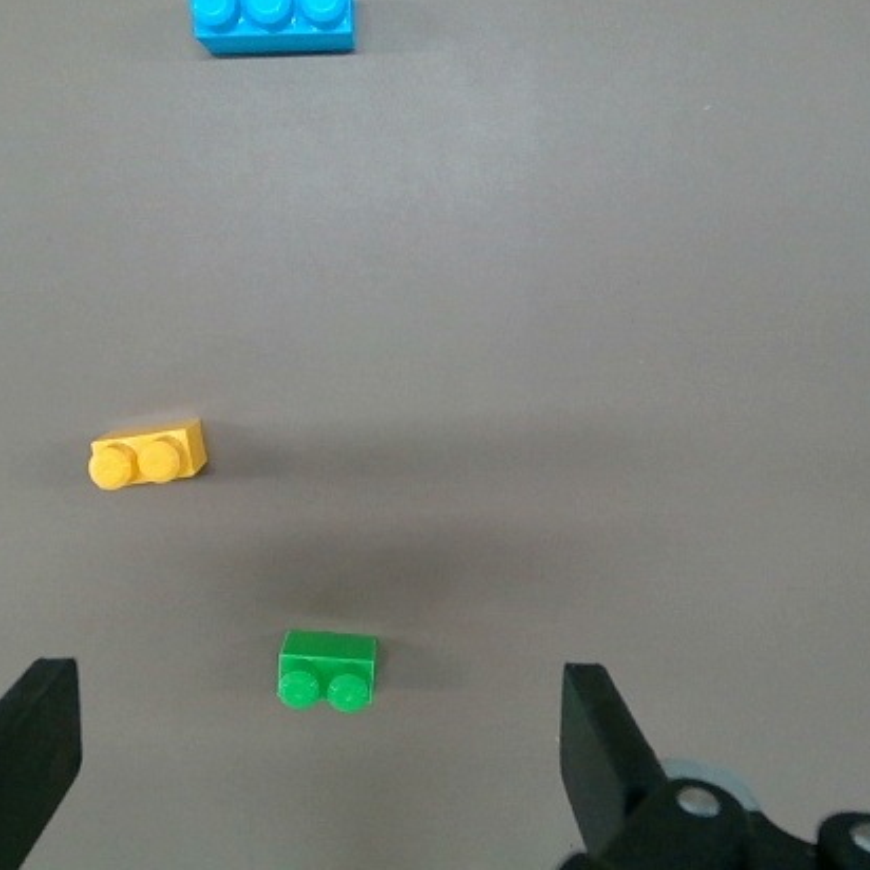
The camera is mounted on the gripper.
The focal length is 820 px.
> I'm curious how wide the green two-stud brick near (328, 672) is. Round it.
My estimate is 0.06 meters.
> Please tell me the depth of the yellow block as seen from the camera. Round it.
Roughly 0.51 meters.
> Depth estimate for the blue three-stud brick near (275, 13), please. Round it.
About 0.48 meters from the camera.
> Distance of the blue three-stud brick near (275, 13) relative to the green two-stud brick near (328, 672)? Round it.
I'd say 0.41 meters.
